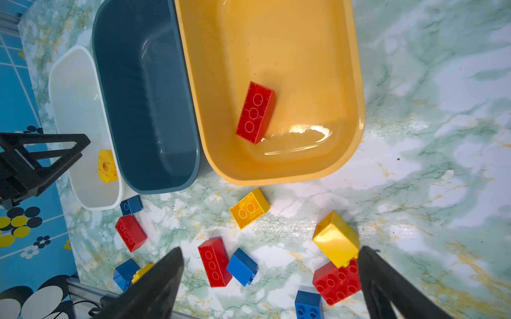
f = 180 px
Were the yellow lego seen at [336, 238] exchanged with an item placed at the very middle of the picture, in which direction, left or right, would the yellow lego seen at [336, 238] be carried? Left.
If a waterline drawn on the image rose steadily from its bottom edge, which of the red lego seen at [259, 100] or the studs-up red brick seen at [336, 282] would it reach first? The studs-up red brick.
Sweeping your gaze from the left side of the picture, which of the red lego seen at [259, 100] or the studs-up red brick seen at [336, 282] would you notice later? The studs-up red brick.
In Hebrew reading order, which of the studs-up red brick seen at [336, 282] or the red lego seen at [259, 100] would be read last? The red lego.
